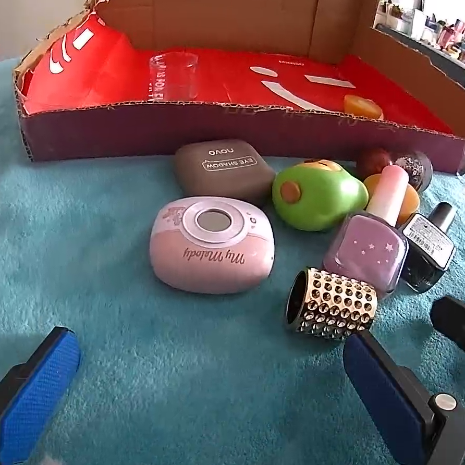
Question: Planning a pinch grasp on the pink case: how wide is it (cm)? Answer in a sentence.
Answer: It measures about 4.9 cm.

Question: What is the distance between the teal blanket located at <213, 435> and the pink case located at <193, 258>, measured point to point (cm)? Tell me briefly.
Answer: Approximately 6.4 cm.

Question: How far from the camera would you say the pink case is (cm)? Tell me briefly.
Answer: 11.9 cm or so.

